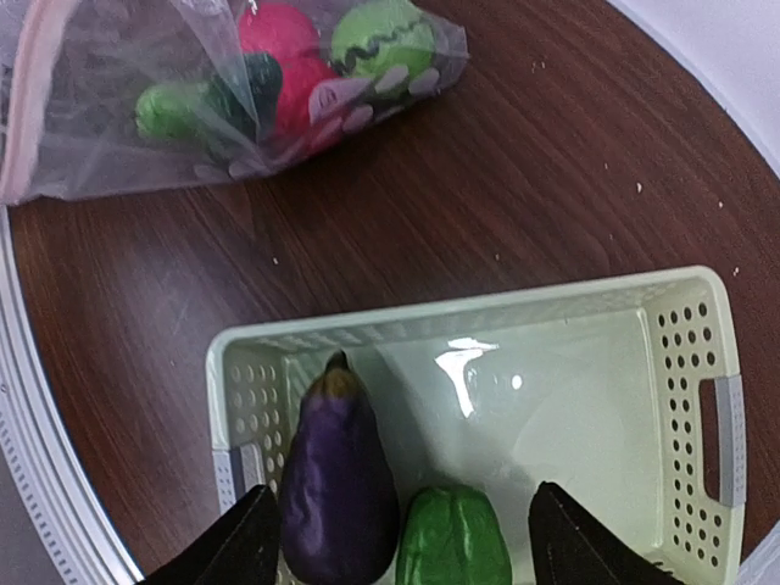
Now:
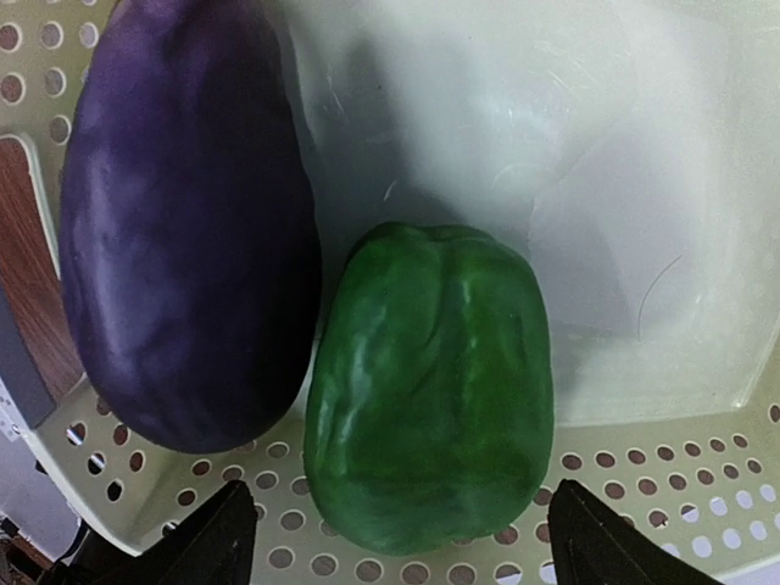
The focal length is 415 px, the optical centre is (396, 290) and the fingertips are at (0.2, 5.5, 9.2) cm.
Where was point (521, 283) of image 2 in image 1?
[484, 503]
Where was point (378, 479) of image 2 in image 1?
out of view
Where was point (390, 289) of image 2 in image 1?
[431, 511]
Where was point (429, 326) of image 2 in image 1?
[447, 524]
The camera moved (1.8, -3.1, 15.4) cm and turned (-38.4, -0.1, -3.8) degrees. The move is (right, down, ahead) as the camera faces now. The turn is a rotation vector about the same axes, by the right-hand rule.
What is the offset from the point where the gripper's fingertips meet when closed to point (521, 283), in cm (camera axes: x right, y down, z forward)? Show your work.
In image 1: (484, 503)
Lens distortion: too large to triangulate
Estimated depth ≈ 8.6 cm
Right of the camera = (x - centre x) × depth / focal length = (521 - 396) × 8.6 / 415 = 2.6 cm
Down from the camera = (y - centre y) × depth / focal length = (283 - 290) × 8.6 / 415 = -0.1 cm
From the fingertips = (right, down, depth) - fingertips = (2.6, -0.1, 8.6) - (0.2, 5.5, 9.2) = (2.4, -5.6, -0.6) cm
Between the fingers? no
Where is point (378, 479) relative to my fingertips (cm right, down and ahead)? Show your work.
In image 1: out of view, so can't triangulate
Estimated depth ≈ 8.8 cm
Right of the camera ≈ -0.4 cm
Down from the camera ≈ 4.3 cm
From the fingertips = (right, down, depth) - fingertips = (-0.4, 4.3, 8.8) - (0.2, 5.5, 9.2) = (-0.6, -1.2, -0.4) cm
Between the fingers? maybe
